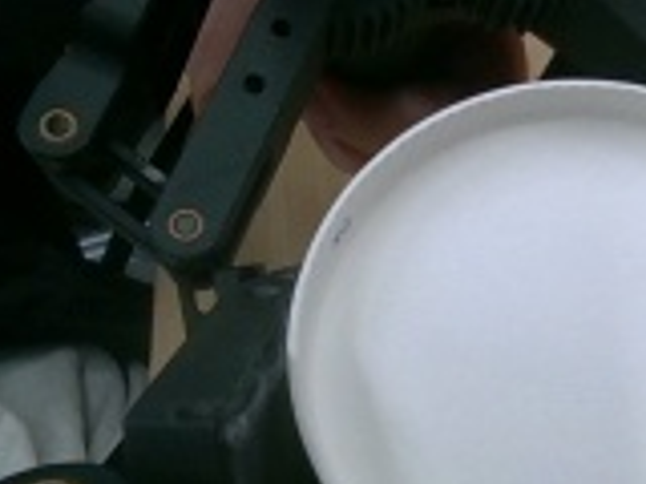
what is the distance from camera to the point at [50, 231] minus the distance to the point at [183, 203]
(A) 14 cm
(B) 25 cm
Answer:
B
the depth at the paper cup at pixel [583, 360]?
(A) 7 cm
(B) 14 cm
Answer:
A
If I'm looking through this camera, how far away is the point at [320, 179]?
(A) 16 cm
(B) 37 cm
(C) 24 cm
Answer:
B
How distant is the point at [417, 373] from the point at [587, 54]?
(A) 3 cm
(B) 5 cm
(C) 16 cm
(D) 9 cm
Answer:
D
Not the pixel distance, the real one: how far is the paper cup at pixel [583, 360] from the point at [320, 179]?
(A) 20 cm
(B) 13 cm
(C) 30 cm
Answer:
C
is the point at [139, 10] nearer to camera compared to the point at [417, 356]
(A) Yes
(B) No
Answer:
B
I'm checking: the point at [587, 54] further than 20 cm from the camera?
(A) Yes
(B) No
Answer:
B
What distance is there between the point at [139, 10] and the point at [417, 356]?
(A) 5 cm
(B) 14 cm
(C) 8 cm
Answer:
C
